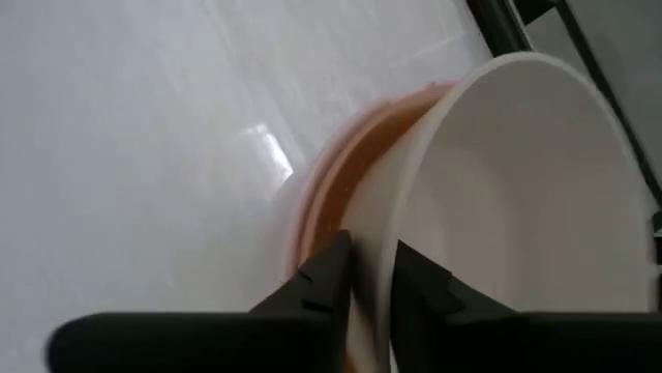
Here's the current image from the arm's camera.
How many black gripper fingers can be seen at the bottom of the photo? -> There are two black gripper fingers.
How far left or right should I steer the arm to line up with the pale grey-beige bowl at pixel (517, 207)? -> Approximately 7.9 cm to the right.
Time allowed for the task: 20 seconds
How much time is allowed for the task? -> The time allowed for the task is 20 seconds.
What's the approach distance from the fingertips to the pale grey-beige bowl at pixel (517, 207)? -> The pale grey-beige bowl at pixel (517, 207) is 5.1 cm ahead.
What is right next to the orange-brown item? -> A white bowl is right next to the orange-brown item.
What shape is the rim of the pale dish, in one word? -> Round
